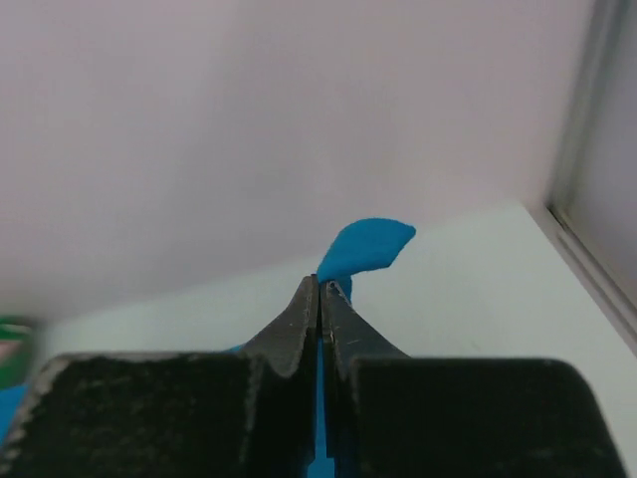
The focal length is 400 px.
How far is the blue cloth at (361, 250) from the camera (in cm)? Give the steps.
Physical span ≈ 2.2 cm
Edge pixels: (339, 232), (382, 267)
Span in the image = √((382 - 339)² + (267 - 232)²) = 55 px
Distance from the camera = focal length · physical span / span in the image = 400 · 2.2 / 55 = 16.0 cm
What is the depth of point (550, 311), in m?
0.528
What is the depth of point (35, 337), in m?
0.731
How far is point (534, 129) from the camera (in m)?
0.573
